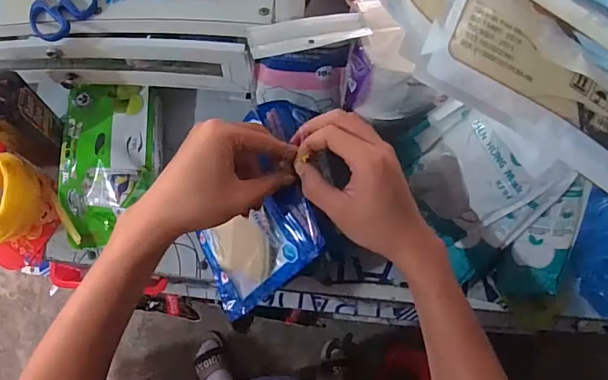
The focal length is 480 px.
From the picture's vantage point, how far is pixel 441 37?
8.67 inches

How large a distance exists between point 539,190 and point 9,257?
25.71 inches

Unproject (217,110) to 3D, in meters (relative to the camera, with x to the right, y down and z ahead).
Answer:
(-0.118, -0.113, 0.662)

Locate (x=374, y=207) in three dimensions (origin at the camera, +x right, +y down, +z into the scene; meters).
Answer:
(0.059, 0.014, 0.399)

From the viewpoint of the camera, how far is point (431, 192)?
511 mm

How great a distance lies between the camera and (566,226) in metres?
0.485

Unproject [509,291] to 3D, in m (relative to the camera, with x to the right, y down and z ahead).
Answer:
(0.270, 0.121, 0.575)

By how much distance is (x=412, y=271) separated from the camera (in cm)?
41.5

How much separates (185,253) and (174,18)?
0.954 feet

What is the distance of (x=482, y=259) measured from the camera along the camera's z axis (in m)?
0.585

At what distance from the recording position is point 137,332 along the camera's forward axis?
1.495 metres

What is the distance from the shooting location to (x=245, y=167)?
43.7 centimetres

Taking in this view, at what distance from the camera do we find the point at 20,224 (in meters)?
0.535

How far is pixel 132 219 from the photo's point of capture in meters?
0.363
